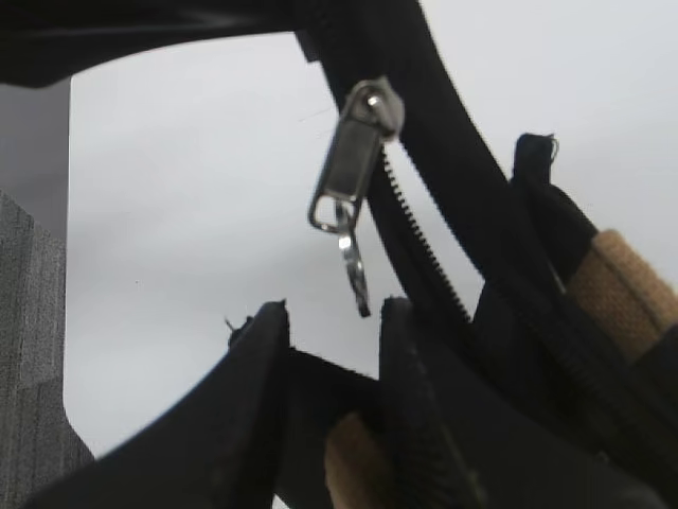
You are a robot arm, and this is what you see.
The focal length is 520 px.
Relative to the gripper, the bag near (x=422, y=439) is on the right.
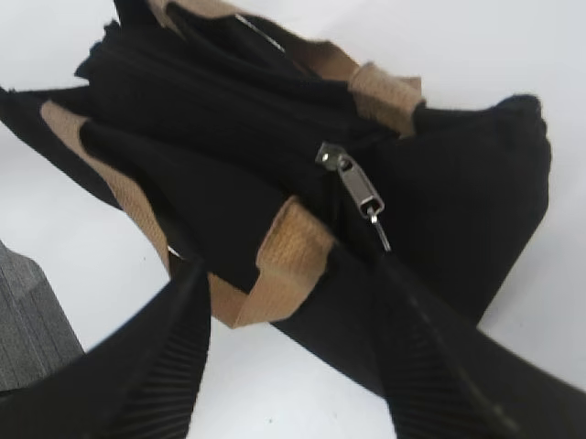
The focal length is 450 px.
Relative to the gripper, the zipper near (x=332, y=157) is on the right.
